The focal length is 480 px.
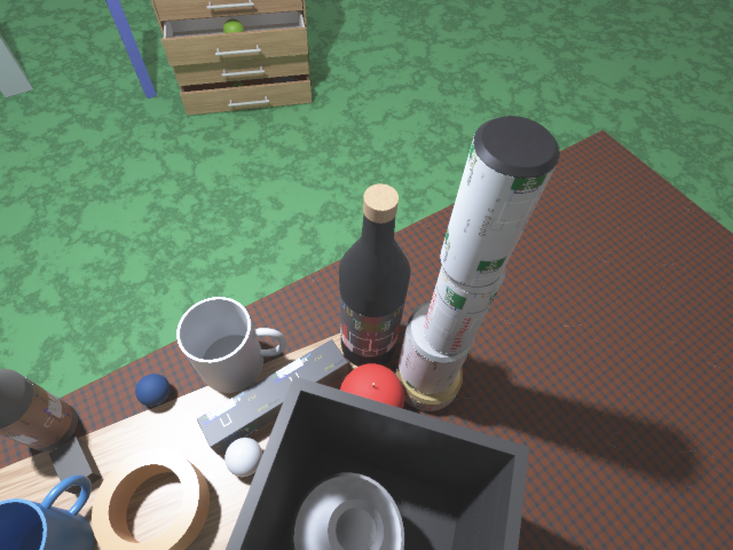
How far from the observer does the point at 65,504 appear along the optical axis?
549mm

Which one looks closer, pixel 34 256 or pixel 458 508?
pixel 458 508

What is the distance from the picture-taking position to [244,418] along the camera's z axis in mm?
567

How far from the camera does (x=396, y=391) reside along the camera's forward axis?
0.57 m

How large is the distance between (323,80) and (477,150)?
207.0 centimetres

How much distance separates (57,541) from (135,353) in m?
1.07

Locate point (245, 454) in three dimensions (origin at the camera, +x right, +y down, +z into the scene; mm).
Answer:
(-136, 202, 544)

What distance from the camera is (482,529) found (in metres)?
0.42

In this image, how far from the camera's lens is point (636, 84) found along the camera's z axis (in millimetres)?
2245

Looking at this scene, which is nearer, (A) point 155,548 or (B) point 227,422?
(A) point 155,548

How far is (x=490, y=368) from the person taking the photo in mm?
654

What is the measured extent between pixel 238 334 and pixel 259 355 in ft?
0.20

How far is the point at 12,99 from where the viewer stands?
6.723ft

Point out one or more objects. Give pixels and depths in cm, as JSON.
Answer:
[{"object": "box", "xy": [268, 397], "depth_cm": 58.2}, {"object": "can", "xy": [497, 197], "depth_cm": 30.1}, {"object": "block", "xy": [75, 462], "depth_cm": 54.9}, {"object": "mug", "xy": [219, 338], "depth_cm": 65.8}]

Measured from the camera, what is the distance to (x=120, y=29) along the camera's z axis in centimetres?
181.6

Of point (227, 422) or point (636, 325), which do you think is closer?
point (227, 422)

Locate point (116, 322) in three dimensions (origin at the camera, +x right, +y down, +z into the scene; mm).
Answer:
(-784, 149, 1513)

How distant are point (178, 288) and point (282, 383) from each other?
1124 millimetres
